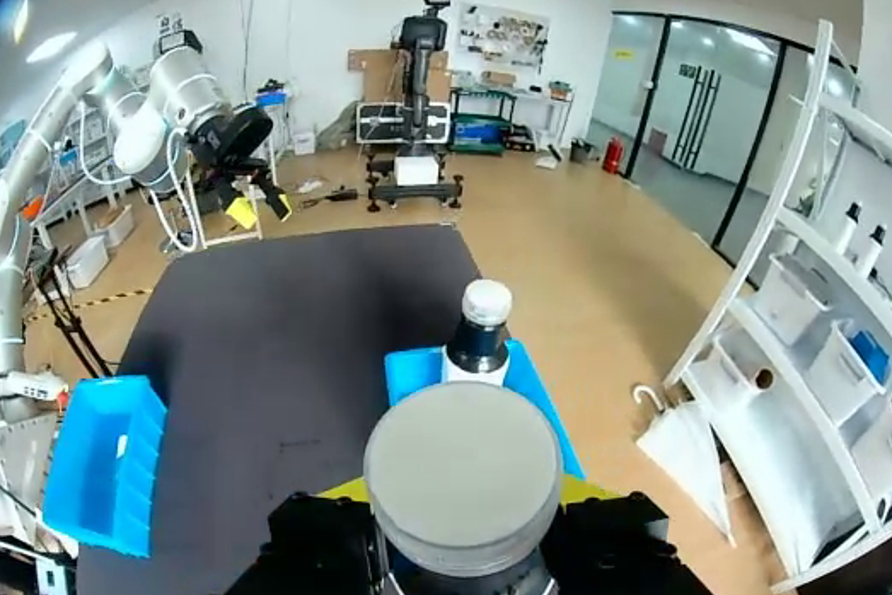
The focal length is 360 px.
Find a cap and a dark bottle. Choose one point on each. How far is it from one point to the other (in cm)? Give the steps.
Cap: at (488, 299), depth ~ 29.3 cm
Dark bottle: at (476, 355), depth ~ 32.1 cm
Offset across the image ~ 4.8 cm
Depth offset = 32.1 - 29.3 = 2.8 cm
Straight-line distance = sqrt(offset across the image**2 + depth offset**2) = sqrt(4.8**2 + 2.8**2) = 5.6 cm
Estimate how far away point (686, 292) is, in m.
2.219
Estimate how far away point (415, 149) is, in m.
2.288
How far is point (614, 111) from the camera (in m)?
3.616
